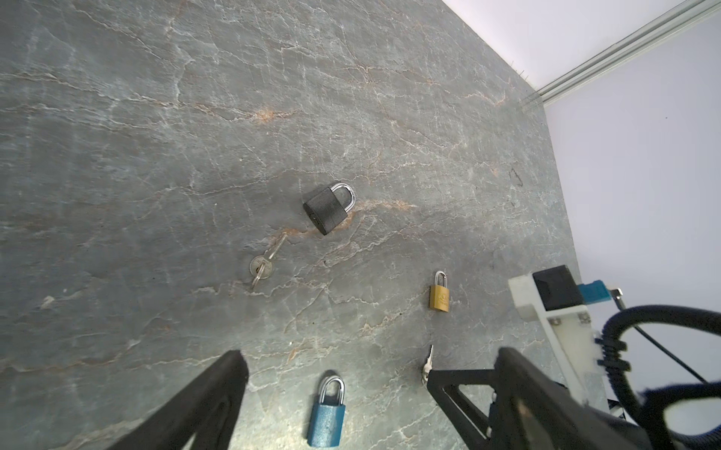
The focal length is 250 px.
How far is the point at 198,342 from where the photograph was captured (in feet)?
0.54

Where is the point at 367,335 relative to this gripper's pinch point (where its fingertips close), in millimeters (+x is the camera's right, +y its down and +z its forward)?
(2, 47, 137)

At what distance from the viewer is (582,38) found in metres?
0.59

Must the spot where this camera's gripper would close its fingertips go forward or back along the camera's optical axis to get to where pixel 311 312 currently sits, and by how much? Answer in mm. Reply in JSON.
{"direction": "forward", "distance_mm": 114}

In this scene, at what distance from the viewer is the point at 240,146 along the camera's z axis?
20.6 centimetres

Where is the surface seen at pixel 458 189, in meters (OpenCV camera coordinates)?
(0.134, -0.043, 0.365)

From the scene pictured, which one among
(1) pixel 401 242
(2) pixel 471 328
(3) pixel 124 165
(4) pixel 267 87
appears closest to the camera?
(3) pixel 124 165

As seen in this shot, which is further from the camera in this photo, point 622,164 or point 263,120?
point 622,164

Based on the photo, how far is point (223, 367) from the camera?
8.3cm

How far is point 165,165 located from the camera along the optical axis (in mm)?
174

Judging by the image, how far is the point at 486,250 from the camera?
37.0cm

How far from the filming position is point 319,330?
208 millimetres

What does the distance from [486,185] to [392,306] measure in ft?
0.88

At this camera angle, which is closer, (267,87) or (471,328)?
(267,87)

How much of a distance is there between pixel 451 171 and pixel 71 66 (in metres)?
0.37

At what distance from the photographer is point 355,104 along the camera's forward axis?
287 millimetres

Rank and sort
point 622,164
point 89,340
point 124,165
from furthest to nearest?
point 622,164 → point 124,165 → point 89,340

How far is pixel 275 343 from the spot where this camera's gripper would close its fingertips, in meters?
0.12

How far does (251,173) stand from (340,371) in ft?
0.56

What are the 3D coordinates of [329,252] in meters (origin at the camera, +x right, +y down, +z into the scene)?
(-0.032, 0.026, 0.229)

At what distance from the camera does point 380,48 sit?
13.27 inches

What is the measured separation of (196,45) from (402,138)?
22.0 centimetres

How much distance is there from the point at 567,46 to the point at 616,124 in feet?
0.68

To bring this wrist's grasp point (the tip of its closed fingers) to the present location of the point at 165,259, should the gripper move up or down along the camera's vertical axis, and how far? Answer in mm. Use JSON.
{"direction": "up", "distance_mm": 28}

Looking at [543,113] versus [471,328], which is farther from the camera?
[543,113]

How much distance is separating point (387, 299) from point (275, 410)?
125 mm

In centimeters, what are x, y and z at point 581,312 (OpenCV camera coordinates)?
(15.3, 6.1, 17.9)
